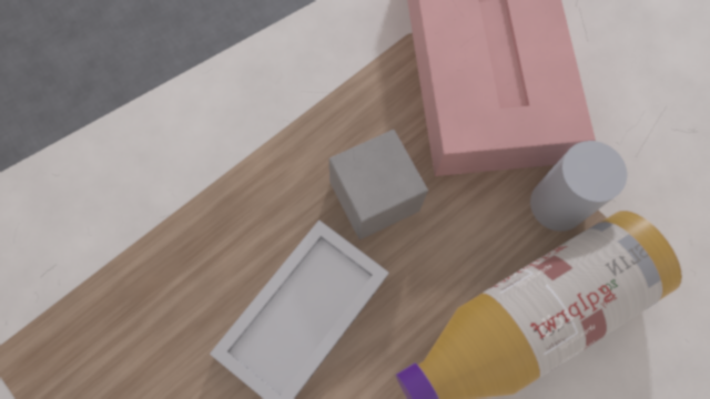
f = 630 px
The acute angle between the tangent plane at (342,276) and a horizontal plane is 0 degrees.
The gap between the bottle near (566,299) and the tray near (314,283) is 4.1 centimetres.
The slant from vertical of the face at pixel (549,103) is 90 degrees.
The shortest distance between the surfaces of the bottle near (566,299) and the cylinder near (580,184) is 0.6 centimetres.
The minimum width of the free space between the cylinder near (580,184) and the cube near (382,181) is 7.6 centimetres.
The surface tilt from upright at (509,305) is 59 degrees.
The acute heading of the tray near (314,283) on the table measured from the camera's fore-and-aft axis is 33 degrees.
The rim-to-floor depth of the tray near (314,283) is 0.8 centimetres.
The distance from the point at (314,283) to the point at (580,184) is 17.3 centimetres.
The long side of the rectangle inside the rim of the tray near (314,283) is 9.2 centimetres.
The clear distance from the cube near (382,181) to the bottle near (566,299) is 6.8 centimetres.
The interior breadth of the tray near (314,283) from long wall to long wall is 4.2 centimetres.
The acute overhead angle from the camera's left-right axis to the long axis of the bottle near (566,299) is 30 degrees.
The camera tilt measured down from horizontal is 72 degrees.
